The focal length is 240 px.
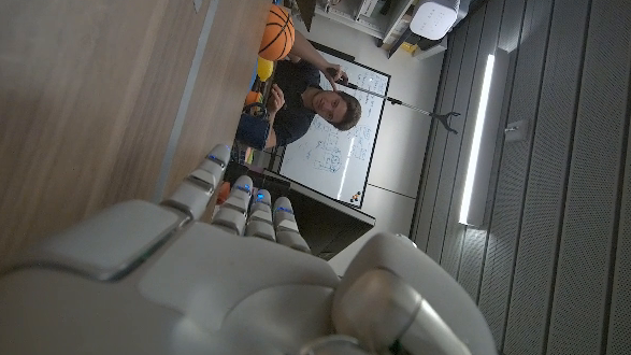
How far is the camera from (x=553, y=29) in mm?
1561

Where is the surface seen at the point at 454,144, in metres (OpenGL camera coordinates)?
(1.233, 0.269, -2.147)

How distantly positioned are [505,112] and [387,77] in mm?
998

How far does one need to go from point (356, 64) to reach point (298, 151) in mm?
989

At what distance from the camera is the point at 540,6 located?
169.8 cm

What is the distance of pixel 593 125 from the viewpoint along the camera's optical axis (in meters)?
1.214

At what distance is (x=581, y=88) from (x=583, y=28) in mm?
357

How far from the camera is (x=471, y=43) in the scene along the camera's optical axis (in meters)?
2.303

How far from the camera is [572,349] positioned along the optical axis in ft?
3.496

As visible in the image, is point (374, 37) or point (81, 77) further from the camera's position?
point (374, 37)

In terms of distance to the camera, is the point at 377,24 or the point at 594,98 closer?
the point at 594,98

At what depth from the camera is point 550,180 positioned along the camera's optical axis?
4.357 ft

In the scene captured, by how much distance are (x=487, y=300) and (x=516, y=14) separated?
6.432ft

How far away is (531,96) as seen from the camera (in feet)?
5.153

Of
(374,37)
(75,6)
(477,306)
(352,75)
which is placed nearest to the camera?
(75,6)

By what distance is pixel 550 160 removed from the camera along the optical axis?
4.446ft

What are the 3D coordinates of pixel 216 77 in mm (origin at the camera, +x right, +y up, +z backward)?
(-134, 124, -322)

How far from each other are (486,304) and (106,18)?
1964 mm

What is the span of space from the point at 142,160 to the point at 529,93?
2.136 metres

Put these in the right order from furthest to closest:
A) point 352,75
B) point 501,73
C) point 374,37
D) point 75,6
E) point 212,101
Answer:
point 374,37 → point 352,75 → point 501,73 → point 212,101 → point 75,6

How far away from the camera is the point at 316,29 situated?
242.6cm

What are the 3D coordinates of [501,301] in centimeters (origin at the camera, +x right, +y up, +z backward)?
(108.8, -67.2, -140.4)

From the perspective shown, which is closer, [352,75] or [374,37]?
[352,75]
